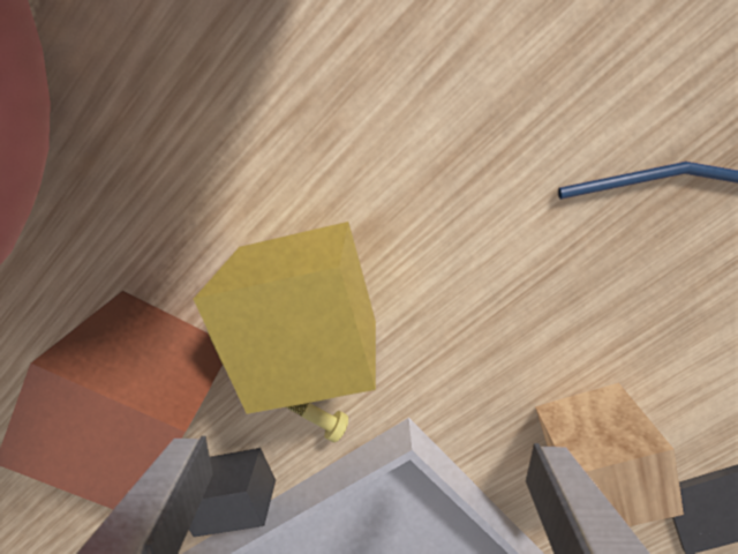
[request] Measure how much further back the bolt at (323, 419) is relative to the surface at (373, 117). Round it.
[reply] Looks like 0.04 meters.
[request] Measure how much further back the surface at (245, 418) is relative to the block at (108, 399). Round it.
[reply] Looks like 0.06 meters.
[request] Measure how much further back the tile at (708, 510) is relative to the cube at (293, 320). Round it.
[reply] Looks like 0.08 meters.
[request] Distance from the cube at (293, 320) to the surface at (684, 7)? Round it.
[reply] My estimate is 0.13 meters.
